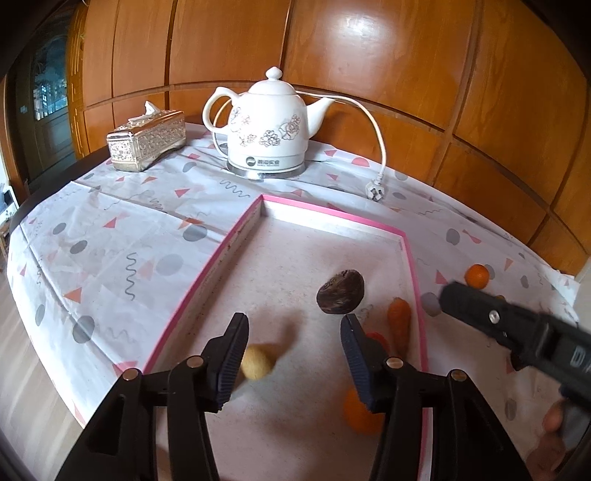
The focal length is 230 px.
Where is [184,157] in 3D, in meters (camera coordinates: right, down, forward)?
(-0.231, -0.213, 0.412)

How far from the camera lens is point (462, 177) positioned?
0.389 m

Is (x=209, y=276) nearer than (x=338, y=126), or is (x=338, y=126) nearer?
(x=209, y=276)

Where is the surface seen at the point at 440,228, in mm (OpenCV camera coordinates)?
(255, -50, 331)

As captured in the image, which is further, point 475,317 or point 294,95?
point 294,95

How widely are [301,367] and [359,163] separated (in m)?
0.409

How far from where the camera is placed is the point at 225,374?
2.96 inches

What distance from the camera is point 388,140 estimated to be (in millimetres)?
413

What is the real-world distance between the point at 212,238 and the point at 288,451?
226 millimetres

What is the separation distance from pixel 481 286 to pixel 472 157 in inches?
12.19

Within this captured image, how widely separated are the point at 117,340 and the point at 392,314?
0.249m

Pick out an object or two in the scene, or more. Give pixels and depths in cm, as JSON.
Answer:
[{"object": "tapered orange carrot", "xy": [400, 320], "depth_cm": 18.2}, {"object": "pale yellow ball-shaped fruit", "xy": [256, 362], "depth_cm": 13.5}, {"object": "shallow pink-rimmed tray", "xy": [382, 271], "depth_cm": 24.5}, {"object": "dark wrinkled brown fruit", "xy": [341, 291], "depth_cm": 16.5}]

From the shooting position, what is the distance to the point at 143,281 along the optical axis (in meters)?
0.196

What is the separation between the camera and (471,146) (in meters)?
0.339

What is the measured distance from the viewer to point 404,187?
1.390ft

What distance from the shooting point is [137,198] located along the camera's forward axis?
0.302 metres

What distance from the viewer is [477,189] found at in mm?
385

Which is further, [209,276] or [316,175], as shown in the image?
[316,175]
